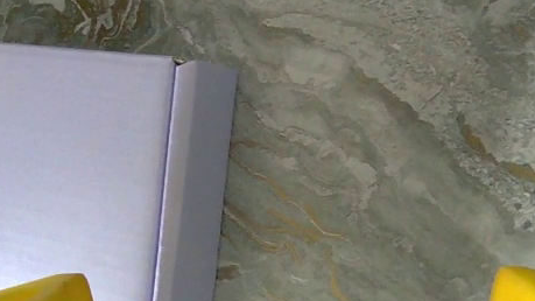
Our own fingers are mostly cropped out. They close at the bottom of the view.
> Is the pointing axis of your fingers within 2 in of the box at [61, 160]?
No
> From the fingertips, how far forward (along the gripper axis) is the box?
Approx. 2.7 in.
